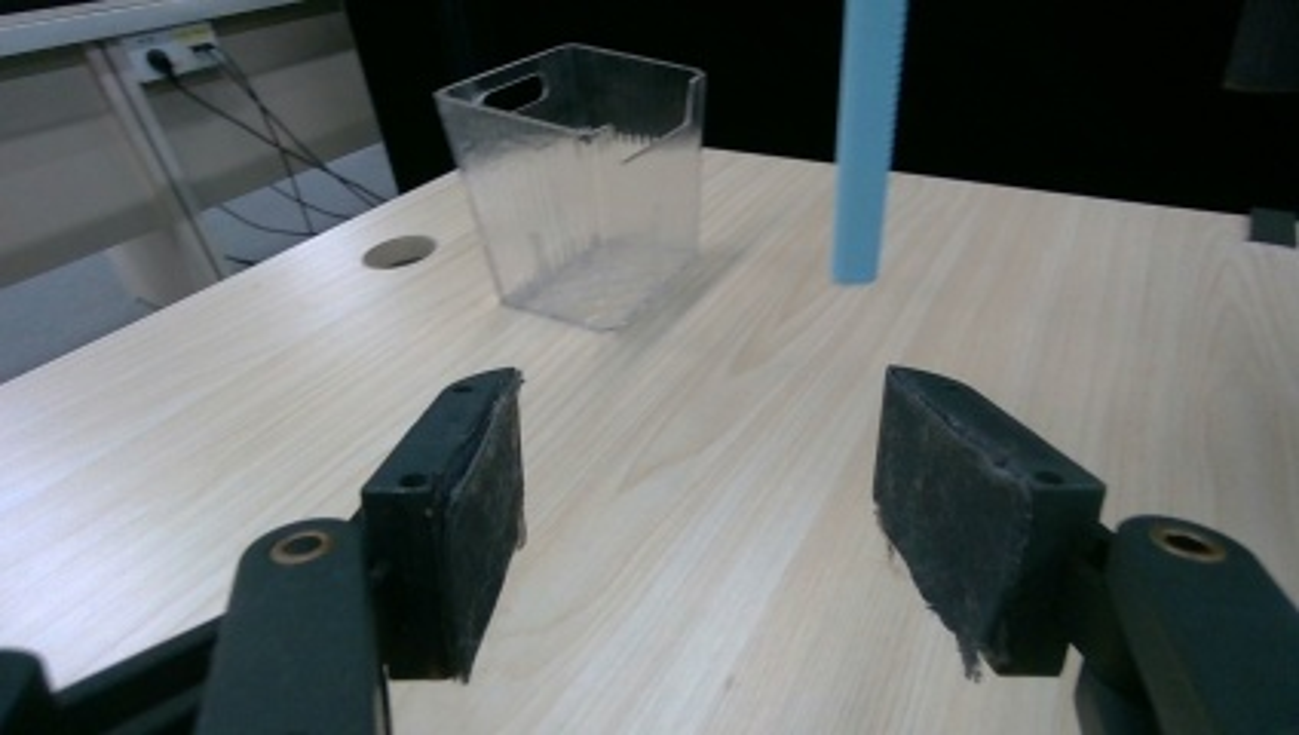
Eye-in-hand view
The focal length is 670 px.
Could a parallel gripper set to 4.9 cm close around the container at pixel 565,218?
=> no
Give the depth of the container at pixel 565,218 relative to the camera. Give it in centimetres. Use a full sentence.
=> Measured from the camera, the container at pixel 565,218 is 31.3 cm away.
